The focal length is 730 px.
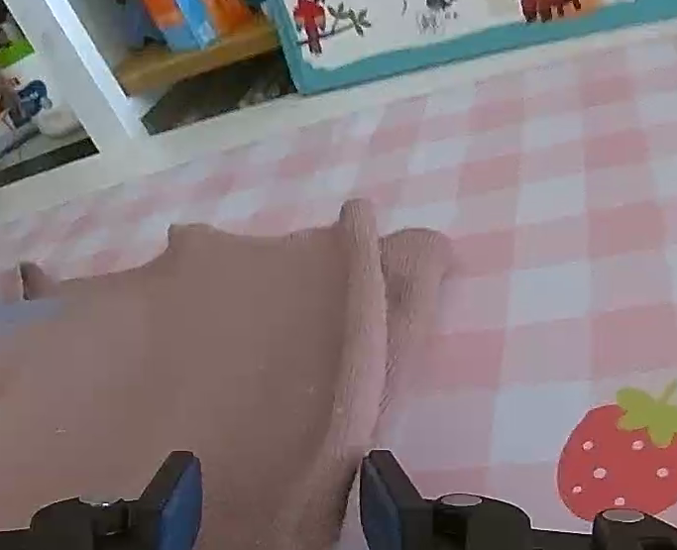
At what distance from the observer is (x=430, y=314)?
240mm

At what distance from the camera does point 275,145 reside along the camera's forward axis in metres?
0.410

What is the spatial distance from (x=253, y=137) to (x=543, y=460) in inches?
12.03

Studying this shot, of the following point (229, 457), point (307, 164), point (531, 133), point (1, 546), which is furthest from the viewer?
point (307, 164)

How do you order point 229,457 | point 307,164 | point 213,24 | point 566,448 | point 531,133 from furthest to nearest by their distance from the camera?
1. point 213,24
2. point 307,164
3. point 531,133
4. point 229,457
5. point 566,448

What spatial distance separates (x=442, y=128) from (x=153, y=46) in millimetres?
299

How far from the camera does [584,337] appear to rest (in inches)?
8.04

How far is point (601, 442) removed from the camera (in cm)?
17.4

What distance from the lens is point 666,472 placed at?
15.8 cm

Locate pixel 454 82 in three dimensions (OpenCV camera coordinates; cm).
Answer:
(6.2, -10.1, 37.9)

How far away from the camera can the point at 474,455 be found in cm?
18.8

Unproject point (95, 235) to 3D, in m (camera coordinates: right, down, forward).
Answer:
(-0.141, -0.024, 0.416)

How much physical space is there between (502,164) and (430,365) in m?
0.110

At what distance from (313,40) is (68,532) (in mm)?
391

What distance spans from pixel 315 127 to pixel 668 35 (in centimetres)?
19.7

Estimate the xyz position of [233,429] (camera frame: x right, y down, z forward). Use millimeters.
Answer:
(-30, 44, 206)

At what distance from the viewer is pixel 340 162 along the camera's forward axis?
1.178ft

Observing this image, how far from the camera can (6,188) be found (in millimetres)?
607

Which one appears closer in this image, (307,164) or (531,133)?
(531,133)

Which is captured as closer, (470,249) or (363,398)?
(363,398)

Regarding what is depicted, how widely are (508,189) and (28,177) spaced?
1.535 ft

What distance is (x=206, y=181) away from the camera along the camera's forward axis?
409 millimetres
